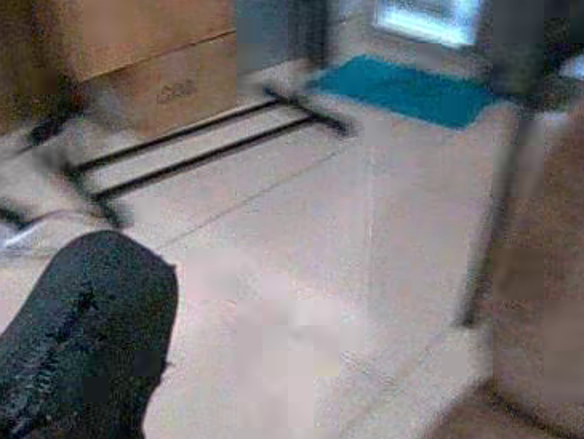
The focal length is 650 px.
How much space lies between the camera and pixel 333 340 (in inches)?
42.63

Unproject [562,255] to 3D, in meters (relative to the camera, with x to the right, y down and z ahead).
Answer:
(0.184, 0.025, 0.430)

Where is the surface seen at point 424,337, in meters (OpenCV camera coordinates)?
(0.225, 0.198, 1.085)

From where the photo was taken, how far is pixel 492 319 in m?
0.48

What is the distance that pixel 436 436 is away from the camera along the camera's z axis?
1.719ft

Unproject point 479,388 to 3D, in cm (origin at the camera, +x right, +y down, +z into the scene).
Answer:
(16.4, 14.8, 55.9)

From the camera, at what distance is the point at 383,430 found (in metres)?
0.94

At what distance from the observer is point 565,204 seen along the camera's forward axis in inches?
16.99

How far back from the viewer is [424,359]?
3.435 feet

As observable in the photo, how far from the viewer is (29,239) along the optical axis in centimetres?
130.7

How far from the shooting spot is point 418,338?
1082mm

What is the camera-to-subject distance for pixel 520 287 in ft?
1.49
